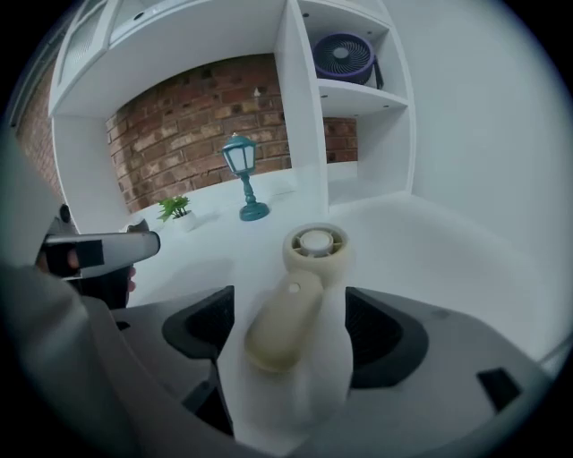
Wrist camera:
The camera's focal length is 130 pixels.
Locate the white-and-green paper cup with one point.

can't see any white-and-green paper cup

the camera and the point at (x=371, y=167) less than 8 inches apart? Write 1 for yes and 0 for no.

0

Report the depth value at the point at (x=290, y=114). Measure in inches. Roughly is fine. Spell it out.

twelve inches

